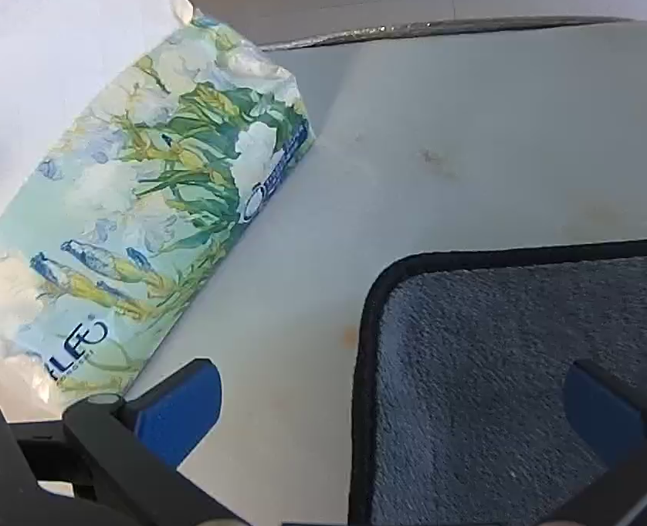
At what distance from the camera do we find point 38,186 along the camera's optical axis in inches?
7.76

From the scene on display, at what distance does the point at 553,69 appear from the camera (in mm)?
285

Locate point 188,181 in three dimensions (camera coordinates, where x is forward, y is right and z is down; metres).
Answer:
(0.217, -0.053, -0.031)

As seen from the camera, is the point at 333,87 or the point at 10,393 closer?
the point at 10,393

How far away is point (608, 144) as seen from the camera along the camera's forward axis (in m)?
0.258

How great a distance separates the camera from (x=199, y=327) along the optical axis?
0.838ft

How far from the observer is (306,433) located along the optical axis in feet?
0.741

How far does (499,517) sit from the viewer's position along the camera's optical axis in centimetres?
18.3

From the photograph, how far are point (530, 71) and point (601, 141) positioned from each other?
0.059m

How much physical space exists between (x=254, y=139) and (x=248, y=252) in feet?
0.188

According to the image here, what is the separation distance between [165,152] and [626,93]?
23.5 centimetres

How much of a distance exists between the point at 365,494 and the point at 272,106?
160mm

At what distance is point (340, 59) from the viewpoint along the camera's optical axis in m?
0.315

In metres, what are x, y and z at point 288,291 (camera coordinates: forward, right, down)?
(0.256, -0.016, 0.013)

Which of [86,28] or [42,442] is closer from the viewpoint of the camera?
[42,442]

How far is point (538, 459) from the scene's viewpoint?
191 millimetres

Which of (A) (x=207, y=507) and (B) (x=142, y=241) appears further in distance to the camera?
(B) (x=142, y=241)

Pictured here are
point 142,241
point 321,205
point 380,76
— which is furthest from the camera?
point 380,76

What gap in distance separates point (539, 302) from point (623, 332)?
0.123 feet

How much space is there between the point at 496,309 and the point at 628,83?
0.522 ft

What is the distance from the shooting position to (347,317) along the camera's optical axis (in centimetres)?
24.5

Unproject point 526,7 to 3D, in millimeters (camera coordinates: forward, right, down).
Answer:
(1326, 519, -666)

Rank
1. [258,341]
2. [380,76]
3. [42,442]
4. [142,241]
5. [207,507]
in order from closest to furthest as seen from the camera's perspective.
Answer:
[207,507]
[42,442]
[142,241]
[258,341]
[380,76]
